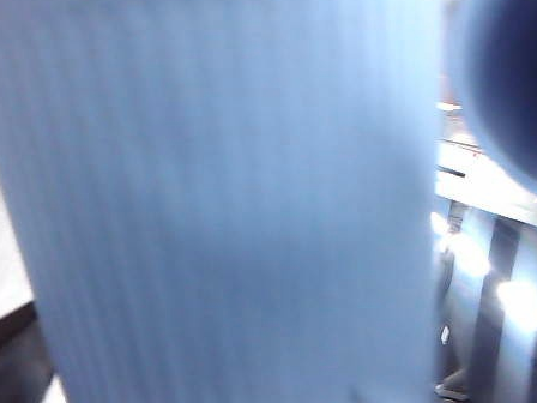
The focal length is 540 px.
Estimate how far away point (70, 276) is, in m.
0.076
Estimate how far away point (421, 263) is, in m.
0.083
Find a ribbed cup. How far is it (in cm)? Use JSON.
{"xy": [219, 198], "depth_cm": 6.6}
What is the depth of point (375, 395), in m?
0.080
